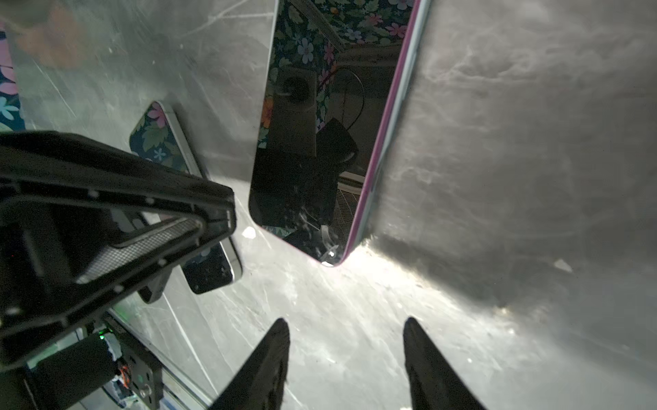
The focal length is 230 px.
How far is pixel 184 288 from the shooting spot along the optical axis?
228 mm

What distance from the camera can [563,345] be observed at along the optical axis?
0.097m

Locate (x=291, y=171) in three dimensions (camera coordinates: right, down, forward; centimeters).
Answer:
(-2.8, -1.4, 12.7)

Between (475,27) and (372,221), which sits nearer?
(475,27)

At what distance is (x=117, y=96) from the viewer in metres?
0.222

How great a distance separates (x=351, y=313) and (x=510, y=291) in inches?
3.32

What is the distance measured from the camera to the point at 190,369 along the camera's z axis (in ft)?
0.829

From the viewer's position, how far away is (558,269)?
0.093 meters

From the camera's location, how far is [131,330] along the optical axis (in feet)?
1.009

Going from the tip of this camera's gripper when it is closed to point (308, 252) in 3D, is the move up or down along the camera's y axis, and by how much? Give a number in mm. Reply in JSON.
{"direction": "up", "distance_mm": 22}

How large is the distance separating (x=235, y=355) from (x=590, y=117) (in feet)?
0.904

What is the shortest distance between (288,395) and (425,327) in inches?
5.35

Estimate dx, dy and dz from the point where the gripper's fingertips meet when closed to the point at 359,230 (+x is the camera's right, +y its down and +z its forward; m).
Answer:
(0.010, -0.034, 0.028)

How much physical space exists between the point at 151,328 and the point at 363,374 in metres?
0.282

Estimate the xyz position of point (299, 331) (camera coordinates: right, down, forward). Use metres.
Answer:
(-0.031, 0.090, 0.166)

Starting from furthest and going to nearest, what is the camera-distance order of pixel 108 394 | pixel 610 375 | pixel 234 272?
pixel 108 394 → pixel 234 272 → pixel 610 375

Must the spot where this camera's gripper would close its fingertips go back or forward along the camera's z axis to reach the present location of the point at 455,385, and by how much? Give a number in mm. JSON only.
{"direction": "back", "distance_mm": 32}

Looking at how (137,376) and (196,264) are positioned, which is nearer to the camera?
(196,264)

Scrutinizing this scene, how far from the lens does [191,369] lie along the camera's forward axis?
25.2 cm

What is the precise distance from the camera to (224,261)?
17.7cm

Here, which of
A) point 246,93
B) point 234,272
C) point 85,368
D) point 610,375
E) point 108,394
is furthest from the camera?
point 108,394

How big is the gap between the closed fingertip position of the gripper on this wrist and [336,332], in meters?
0.065

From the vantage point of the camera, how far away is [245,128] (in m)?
0.156

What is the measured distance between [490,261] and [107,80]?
0.346 metres

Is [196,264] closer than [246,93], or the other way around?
[246,93]

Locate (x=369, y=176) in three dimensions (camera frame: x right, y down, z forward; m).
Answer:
(0.013, -0.010, 0.109)

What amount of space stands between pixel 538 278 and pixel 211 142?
0.688 ft
